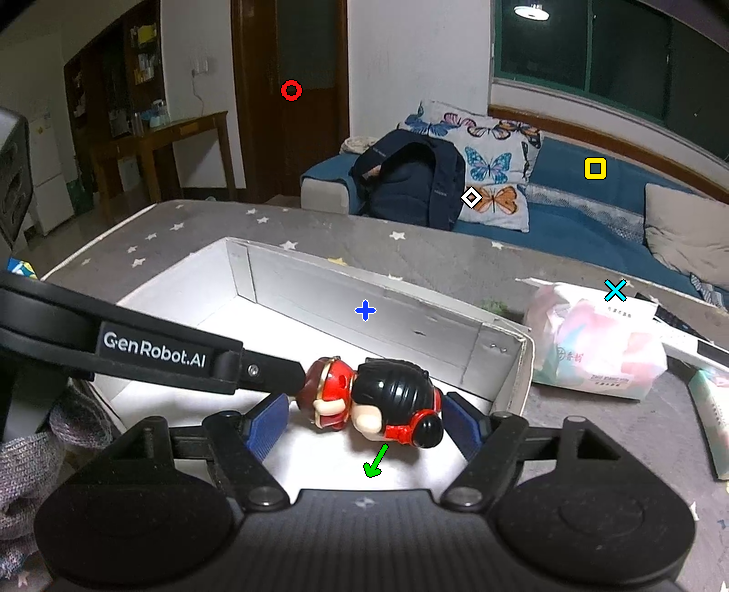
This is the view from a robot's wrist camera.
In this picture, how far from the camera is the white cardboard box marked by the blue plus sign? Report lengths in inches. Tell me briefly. Roughly 10.3 inches from the viewpoint.
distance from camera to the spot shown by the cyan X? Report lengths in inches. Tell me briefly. 14.4 inches.
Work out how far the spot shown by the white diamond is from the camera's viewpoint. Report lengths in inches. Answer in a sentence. Its depth is about 51.9 inches.
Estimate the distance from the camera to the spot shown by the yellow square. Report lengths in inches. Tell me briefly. 51.1 inches.
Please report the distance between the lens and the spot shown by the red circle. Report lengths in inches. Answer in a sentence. It's about 78.5 inches away.
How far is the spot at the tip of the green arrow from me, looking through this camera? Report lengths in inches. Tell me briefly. 7.8 inches, roughly.
